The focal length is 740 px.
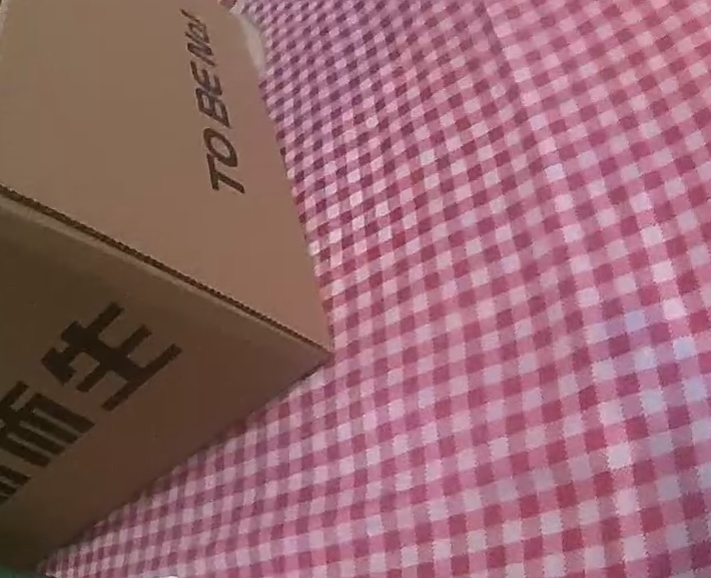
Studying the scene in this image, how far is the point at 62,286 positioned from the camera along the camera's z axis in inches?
6.43

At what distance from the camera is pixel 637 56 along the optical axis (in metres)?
0.180

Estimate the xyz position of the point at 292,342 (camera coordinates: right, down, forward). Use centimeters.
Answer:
(-1.7, 1.4, 20.3)

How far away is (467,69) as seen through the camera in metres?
0.221

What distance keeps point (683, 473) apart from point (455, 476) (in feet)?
0.182

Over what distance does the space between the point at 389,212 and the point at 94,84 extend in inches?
3.66

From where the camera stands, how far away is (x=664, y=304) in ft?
0.499

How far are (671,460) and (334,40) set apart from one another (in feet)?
0.661

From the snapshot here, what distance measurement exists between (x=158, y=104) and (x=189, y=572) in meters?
0.146

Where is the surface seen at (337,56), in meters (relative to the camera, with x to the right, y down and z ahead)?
(-0.004, -0.087, 0.273)

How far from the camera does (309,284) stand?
225 millimetres

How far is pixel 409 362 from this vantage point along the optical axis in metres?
0.193

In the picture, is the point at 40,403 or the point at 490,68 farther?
the point at 490,68

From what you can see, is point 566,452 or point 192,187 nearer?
point 566,452

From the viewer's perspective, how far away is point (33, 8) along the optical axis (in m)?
0.206

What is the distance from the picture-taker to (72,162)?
169 mm

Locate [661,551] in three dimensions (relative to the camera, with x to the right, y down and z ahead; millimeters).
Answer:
(61, 47, 130)

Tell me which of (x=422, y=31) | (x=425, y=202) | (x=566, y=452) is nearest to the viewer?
(x=566, y=452)

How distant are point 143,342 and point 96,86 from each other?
0.077m

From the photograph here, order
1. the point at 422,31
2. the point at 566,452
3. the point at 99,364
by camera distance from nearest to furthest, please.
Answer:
1. the point at 566,452
2. the point at 99,364
3. the point at 422,31

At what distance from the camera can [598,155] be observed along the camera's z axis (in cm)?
17.8

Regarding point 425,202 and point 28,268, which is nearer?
point 28,268

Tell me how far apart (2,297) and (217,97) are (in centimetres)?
12.9
